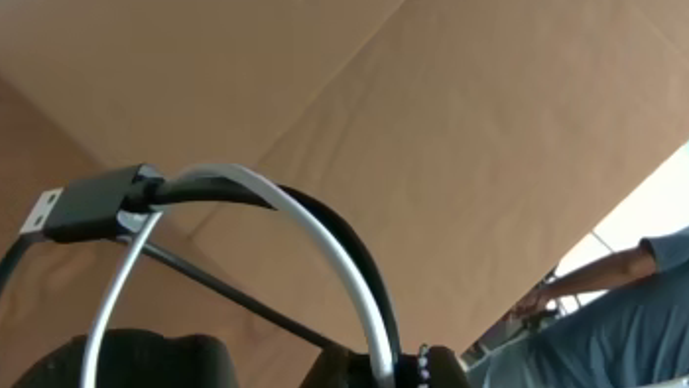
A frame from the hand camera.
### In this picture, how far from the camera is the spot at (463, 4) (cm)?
81.0 centimetres

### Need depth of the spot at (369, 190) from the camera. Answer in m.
0.898 metres

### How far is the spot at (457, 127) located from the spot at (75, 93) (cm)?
52.6 centimetres

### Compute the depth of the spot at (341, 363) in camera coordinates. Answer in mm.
88 millimetres

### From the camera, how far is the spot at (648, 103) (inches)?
32.2 inches

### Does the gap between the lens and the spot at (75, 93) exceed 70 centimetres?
Yes

